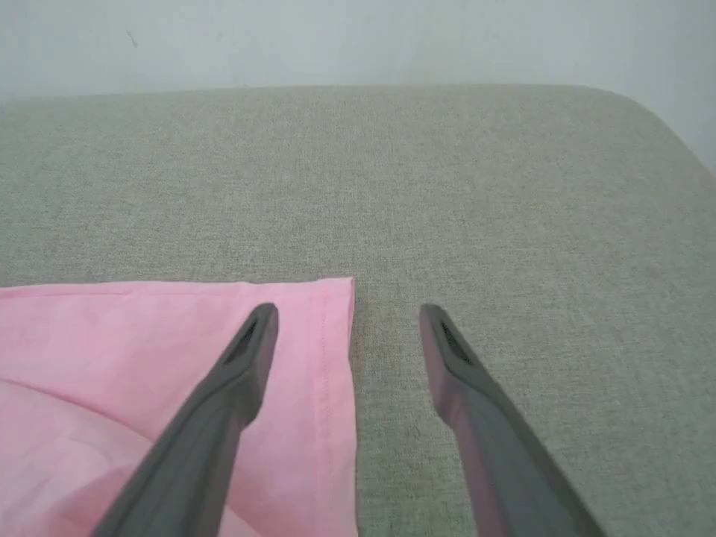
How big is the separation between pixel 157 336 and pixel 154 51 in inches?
17.11

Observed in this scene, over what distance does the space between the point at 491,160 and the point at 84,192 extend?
0.938 feet

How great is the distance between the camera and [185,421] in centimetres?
6.7

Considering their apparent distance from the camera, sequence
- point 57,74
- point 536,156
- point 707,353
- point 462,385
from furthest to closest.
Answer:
point 57,74 → point 536,156 → point 707,353 → point 462,385

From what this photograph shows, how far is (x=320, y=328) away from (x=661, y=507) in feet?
0.546

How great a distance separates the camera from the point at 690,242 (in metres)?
0.240

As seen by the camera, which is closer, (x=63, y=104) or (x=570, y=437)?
(x=570, y=437)

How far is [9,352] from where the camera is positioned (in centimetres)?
15.7

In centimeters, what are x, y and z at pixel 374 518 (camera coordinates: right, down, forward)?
(0.6, 9.9, 14.5)

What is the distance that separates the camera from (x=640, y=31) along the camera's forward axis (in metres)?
0.443

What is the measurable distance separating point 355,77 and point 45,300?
0.433 metres

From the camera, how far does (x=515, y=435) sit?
6.7 centimetres

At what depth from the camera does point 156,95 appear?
1.103 ft

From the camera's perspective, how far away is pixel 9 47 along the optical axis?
16.59 inches

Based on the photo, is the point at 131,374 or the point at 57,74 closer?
the point at 131,374

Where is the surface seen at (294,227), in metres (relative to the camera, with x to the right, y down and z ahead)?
(-0.039, -0.025, 0.224)

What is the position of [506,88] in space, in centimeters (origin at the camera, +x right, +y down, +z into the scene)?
(14.4, -17.5, 35.8)

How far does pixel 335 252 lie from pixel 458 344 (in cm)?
13.1

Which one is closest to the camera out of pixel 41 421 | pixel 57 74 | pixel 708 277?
pixel 41 421

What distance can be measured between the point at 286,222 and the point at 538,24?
0.426 metres

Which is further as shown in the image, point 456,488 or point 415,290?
point 415,290

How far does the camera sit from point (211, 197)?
9.36 inches

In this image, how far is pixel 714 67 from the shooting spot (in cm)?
48.2
